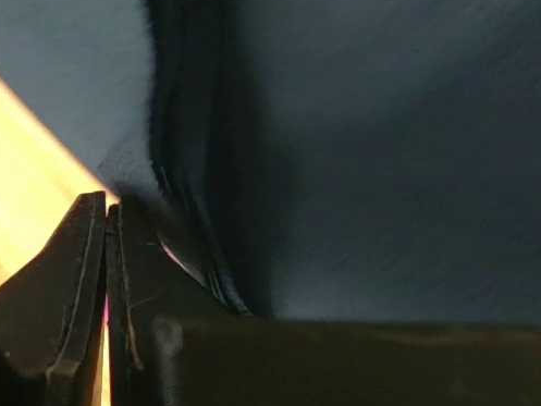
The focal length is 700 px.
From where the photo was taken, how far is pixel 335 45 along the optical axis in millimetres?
111

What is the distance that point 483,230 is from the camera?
120mm

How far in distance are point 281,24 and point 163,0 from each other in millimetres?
21

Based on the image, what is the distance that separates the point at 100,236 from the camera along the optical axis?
0.116 m

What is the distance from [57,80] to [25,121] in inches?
1.06

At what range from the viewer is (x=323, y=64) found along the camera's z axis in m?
0.114

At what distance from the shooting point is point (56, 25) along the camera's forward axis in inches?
5.20

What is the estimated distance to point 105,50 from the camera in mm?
129

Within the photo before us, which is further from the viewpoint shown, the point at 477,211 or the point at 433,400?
the point at 477,211

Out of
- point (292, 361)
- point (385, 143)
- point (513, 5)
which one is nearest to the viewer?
point (292, 361)

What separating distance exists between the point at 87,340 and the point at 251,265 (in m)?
0.066

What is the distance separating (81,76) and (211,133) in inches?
1.19

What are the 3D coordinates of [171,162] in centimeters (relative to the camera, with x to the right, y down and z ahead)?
(-1.9, -0.8, 13.6)

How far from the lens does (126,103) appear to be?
13.4 cm

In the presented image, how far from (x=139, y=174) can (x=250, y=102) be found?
0.031 metres

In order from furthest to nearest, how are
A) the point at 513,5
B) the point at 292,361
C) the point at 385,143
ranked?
the point at 385,143 > the point at 513,5 > the point at 292,361

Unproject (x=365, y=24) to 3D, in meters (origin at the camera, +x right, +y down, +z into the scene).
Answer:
(0.013, -0.026, 0.107)

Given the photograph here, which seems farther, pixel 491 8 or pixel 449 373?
pixel 491 8

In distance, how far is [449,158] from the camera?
0.377 ft

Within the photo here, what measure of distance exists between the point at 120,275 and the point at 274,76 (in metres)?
0.043

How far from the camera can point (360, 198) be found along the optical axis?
0.417 ft

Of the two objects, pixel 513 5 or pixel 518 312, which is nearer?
pixel 513 5

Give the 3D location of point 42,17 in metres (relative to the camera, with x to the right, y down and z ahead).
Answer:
(-0.045, -0.037, 0.133)
